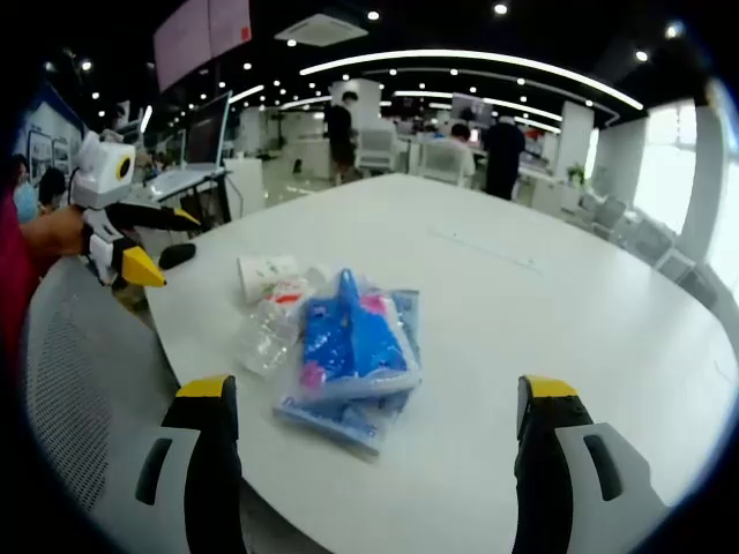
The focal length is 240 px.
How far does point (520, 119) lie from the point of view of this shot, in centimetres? 404.7 centimetres.
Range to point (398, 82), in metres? 4.363 metres.
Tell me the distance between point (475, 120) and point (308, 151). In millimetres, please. 3136 millimetres.
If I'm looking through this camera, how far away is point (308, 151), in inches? 168.8 inches.
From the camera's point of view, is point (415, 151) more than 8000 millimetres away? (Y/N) N.
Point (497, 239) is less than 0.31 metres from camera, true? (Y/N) N.
